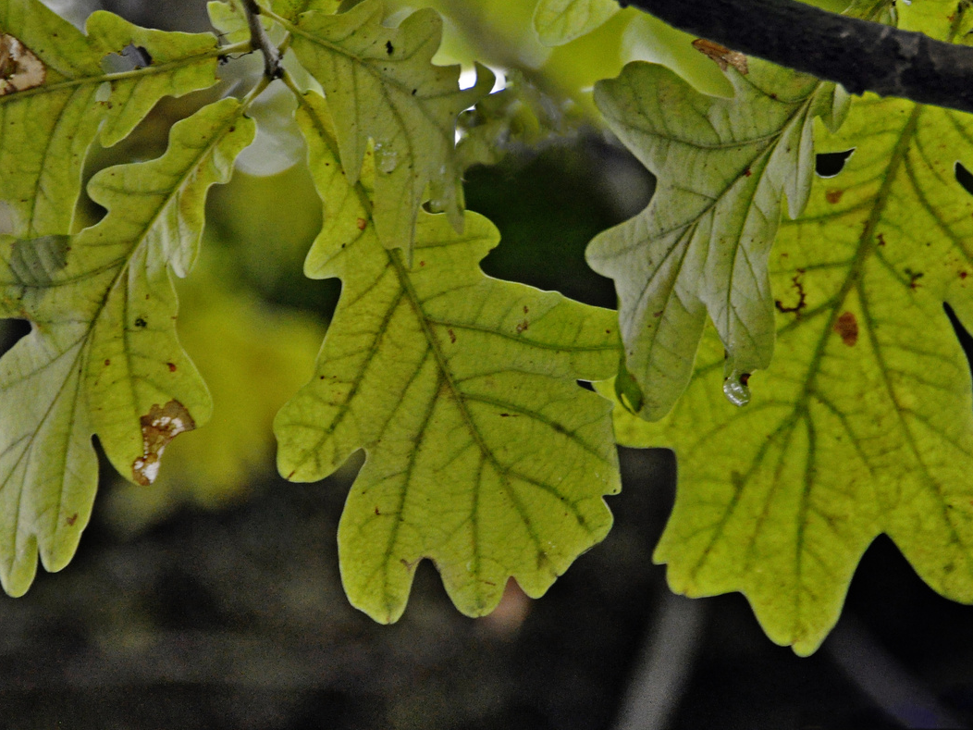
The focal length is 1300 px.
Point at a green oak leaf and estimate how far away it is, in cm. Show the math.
Location: (862, 383)
Endpoints: (772, 636), (970, 17)
Span in the image = √((970 − 772)² + (636 − 17)²) = 650 px
True span ≈ 10.5 cm
Distance from the camera = focal length × true span ÷ span in the image = 1300 × 10.5 ÷ 650 = 21.0 cm
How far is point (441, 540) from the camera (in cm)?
20.0
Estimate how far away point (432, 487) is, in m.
0.199
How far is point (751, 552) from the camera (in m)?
0.216
